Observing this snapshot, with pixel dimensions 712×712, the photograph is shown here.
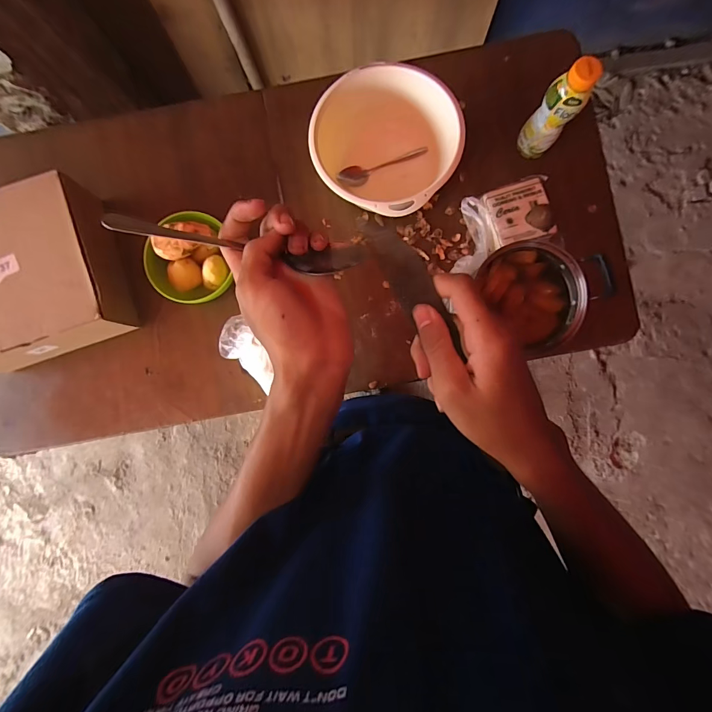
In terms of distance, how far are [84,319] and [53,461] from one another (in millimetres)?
1198

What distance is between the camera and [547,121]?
1.953 ft

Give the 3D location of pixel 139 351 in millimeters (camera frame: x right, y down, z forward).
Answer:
(-407, -9, 690)

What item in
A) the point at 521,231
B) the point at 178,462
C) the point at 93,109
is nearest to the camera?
the point at 521,231

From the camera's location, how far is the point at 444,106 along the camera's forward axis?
59.7 cm

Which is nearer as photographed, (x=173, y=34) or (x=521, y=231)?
(x=521, y=231)

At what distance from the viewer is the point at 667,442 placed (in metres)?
1.373

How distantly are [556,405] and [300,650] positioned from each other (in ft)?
4.814

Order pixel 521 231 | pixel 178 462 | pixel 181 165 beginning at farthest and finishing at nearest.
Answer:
1. pixel 178 462
2. pixel 181 165
3. pixel 521 231

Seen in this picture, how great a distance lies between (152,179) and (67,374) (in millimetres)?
409

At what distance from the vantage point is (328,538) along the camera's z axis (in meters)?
0.251

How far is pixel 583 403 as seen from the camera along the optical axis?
1.402m

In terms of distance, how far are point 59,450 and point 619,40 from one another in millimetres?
2609

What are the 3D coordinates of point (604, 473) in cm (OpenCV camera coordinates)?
(92.8, 44.0, 136.9)

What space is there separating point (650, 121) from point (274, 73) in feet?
4.826

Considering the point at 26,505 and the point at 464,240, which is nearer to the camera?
the point at 464,240

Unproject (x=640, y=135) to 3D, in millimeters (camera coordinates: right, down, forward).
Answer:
(1133, -878, 1463)

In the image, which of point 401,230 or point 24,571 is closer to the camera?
point 401,230

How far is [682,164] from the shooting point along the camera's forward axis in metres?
1.424

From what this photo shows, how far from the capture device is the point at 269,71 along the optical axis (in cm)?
119.1

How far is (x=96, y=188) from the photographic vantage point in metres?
0.722

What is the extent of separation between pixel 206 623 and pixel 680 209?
196.3cm

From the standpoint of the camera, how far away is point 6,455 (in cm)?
65.0
